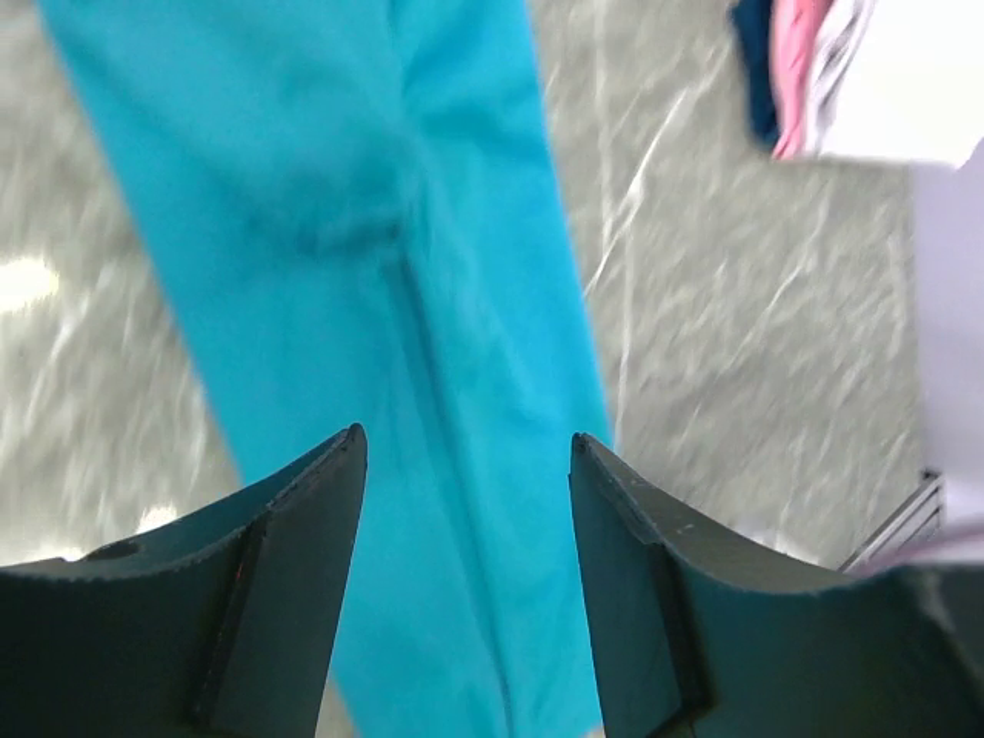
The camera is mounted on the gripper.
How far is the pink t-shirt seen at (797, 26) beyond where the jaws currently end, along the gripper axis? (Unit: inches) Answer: 14.0
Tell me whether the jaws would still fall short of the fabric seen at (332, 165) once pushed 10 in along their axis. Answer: no
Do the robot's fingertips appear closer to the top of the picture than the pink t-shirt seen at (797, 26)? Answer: no
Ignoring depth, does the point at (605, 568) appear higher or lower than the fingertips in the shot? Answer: lower
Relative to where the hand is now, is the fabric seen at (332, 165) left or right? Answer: left
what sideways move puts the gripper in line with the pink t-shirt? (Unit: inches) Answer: right: 8.2
